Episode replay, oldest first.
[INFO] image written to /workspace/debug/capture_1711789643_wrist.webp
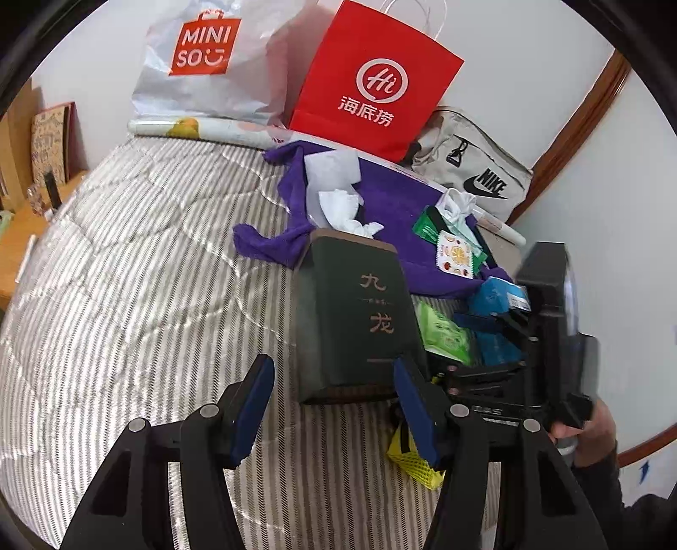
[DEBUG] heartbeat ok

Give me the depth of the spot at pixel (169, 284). Approx. 184mm
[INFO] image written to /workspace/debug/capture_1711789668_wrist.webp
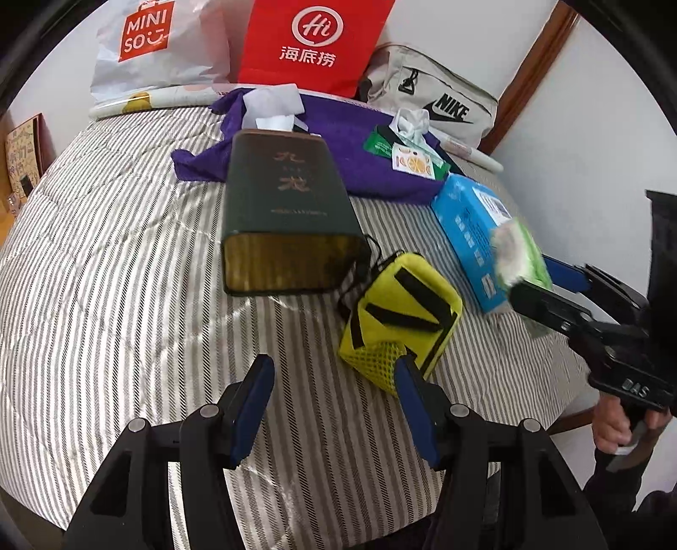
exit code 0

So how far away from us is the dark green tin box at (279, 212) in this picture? Approx. 129mm
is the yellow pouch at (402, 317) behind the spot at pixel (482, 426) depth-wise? Yes
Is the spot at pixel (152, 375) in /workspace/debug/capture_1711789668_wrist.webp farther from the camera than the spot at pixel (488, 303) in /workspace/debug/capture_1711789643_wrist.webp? No
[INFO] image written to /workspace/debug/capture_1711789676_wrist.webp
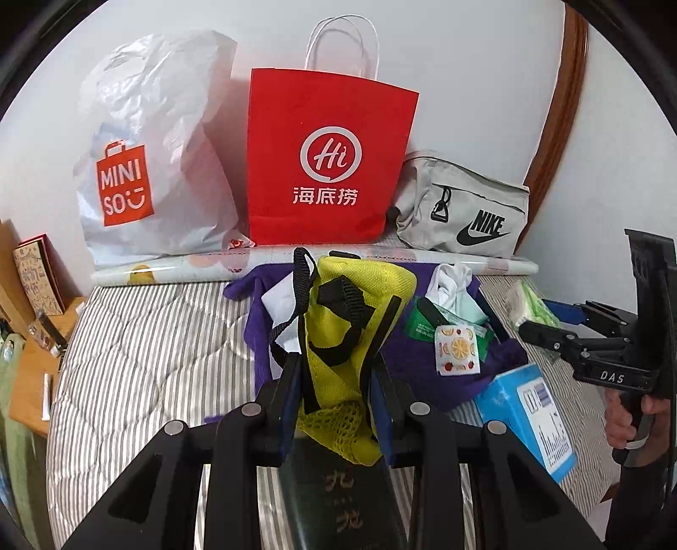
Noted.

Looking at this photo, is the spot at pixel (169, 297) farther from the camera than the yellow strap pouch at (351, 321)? Yes
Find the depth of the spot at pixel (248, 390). Approx. 244mm
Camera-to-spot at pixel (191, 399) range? Approx. 222mm
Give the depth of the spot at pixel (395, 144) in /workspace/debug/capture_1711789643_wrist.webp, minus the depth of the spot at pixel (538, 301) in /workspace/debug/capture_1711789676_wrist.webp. 235mm
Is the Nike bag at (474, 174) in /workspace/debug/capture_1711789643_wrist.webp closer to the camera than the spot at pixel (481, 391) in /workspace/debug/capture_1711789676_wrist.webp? No
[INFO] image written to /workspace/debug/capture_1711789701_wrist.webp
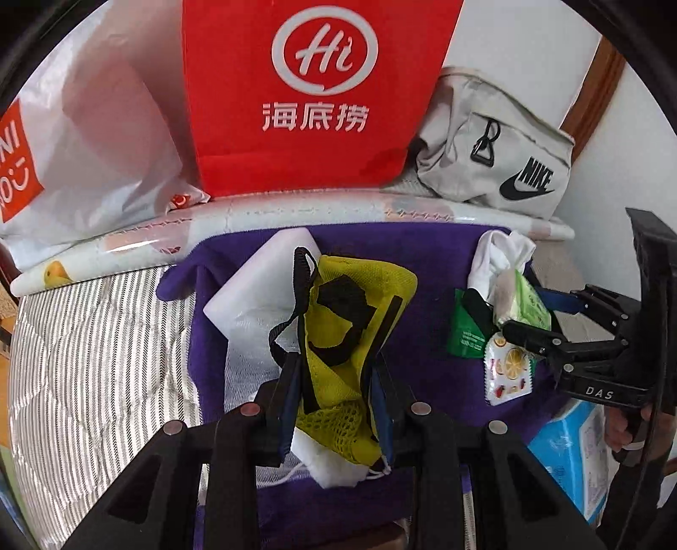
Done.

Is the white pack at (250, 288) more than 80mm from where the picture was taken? Yes
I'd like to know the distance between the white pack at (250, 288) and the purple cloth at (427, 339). Approx. 143mm
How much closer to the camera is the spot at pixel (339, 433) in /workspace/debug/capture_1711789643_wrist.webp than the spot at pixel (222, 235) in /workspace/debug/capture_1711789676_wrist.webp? 164mm
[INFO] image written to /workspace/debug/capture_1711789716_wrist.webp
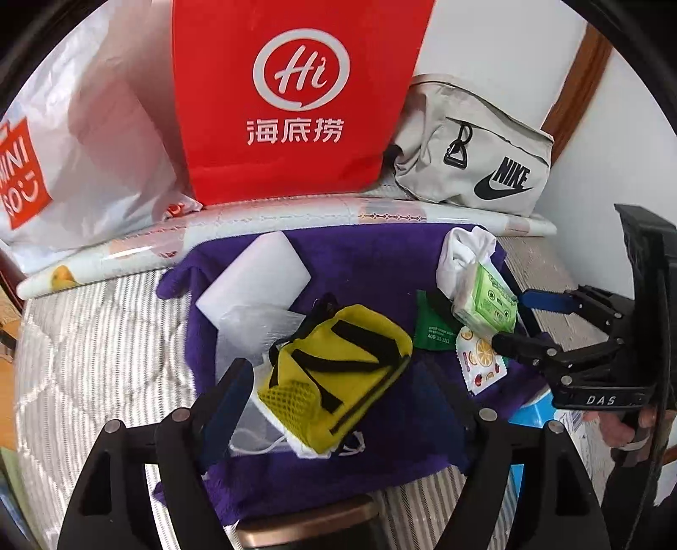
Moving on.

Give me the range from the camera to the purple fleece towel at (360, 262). Approx. 247mm
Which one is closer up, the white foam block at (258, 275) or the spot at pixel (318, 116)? The white foam block at (258, 275)
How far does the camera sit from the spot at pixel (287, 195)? Approx. 284mm
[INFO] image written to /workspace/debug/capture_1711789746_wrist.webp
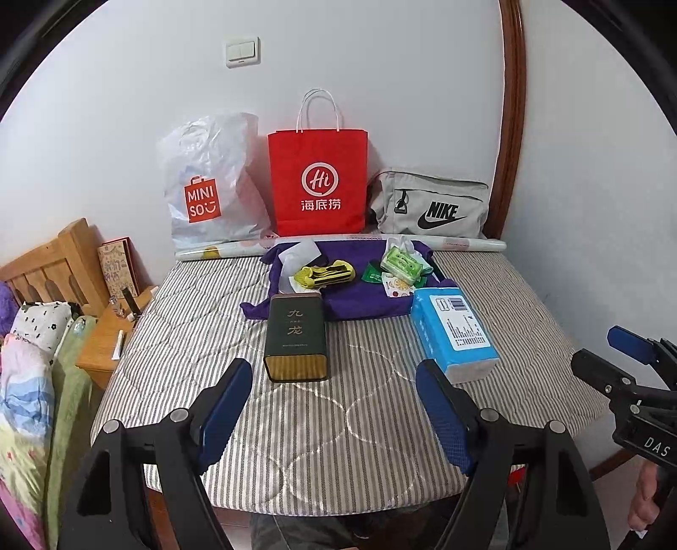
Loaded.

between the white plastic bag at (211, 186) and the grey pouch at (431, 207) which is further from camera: The grey pouch
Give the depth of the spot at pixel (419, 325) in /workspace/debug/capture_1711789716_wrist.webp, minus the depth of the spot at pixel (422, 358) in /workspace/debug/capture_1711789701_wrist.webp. 30mm
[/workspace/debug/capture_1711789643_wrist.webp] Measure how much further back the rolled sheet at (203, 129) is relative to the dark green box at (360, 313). Approx. 114mm
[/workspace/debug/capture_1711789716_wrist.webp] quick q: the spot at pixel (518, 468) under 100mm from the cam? No
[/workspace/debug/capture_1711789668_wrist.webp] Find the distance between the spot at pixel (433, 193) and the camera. Approx. 280mm
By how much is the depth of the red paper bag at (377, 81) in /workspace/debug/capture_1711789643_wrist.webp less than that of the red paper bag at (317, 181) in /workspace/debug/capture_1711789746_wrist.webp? 261mm
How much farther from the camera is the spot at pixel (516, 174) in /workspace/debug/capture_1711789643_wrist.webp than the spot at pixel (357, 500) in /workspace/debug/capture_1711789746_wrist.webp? 244mm
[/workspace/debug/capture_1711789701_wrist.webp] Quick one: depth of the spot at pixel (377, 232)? Approx. 211mm
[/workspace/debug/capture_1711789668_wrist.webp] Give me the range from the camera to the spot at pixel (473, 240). Approx. 238mm
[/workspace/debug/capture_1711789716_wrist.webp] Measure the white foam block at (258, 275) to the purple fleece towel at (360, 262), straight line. Approx. 109mm
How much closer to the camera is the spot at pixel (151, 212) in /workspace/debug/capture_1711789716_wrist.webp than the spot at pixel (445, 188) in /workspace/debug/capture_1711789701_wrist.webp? 83mm
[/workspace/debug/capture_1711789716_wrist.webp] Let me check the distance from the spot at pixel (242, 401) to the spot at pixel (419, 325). Approx. 170mm
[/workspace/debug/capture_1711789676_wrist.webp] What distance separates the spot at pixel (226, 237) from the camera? Approx. 350mm
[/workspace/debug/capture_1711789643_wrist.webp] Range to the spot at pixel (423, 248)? Approx. 342mm
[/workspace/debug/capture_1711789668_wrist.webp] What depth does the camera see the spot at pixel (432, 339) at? Approx. 180mm
